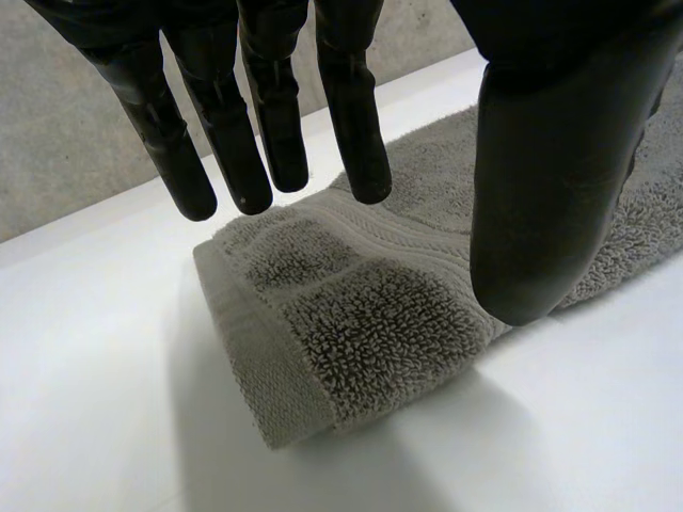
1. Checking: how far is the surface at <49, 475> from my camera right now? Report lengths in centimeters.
Roughly 22.0 cm.
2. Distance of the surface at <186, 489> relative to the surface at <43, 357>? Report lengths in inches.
Straight line: 6.8 in.
